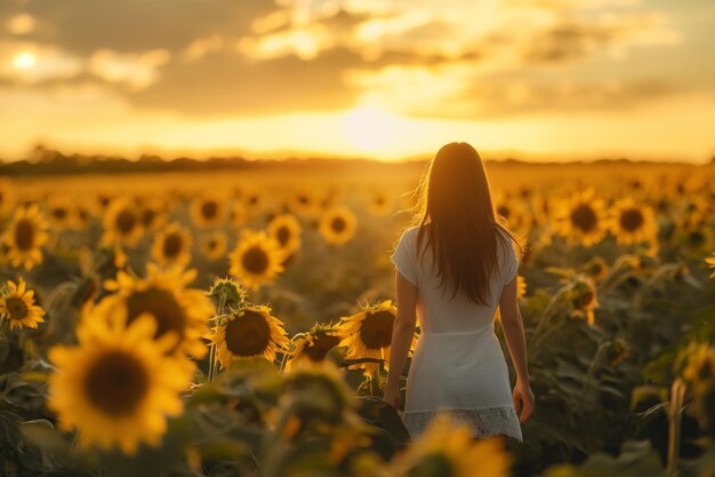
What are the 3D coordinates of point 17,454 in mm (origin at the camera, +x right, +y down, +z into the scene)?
(-1545, 981, 4375)

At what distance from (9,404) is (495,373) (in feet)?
7.42

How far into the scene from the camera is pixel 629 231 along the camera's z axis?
34.0ft

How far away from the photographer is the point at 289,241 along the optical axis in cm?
1131

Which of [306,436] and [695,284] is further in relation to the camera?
[695,284]

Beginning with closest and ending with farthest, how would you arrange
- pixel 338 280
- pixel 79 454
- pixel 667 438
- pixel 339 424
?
pixel 339 424 < pixel 79 454 < pixel 667 438 < pixel 338 280

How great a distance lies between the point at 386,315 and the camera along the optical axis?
4.34 metres

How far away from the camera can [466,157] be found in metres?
4.27

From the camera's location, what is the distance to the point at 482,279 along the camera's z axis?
4207mm

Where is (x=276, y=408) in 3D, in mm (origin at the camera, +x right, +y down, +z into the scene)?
(-181, 382, 2160)

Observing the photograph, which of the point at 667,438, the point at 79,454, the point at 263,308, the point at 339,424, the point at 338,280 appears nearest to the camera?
the point at 339,424

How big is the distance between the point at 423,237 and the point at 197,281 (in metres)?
8.96

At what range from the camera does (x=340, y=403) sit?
6.85ft

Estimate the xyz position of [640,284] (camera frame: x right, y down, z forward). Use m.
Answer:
(2.89, 0.47, 9.85)

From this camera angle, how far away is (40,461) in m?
4.51

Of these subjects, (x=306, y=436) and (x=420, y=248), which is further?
(x=420, y=248)

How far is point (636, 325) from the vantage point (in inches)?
320

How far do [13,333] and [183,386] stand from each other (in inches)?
143

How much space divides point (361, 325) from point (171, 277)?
5.29 ft

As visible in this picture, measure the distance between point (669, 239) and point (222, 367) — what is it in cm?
669

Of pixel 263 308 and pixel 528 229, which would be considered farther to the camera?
pixel 528 229

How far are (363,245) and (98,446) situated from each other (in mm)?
13833

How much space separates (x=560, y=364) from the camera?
6383mm
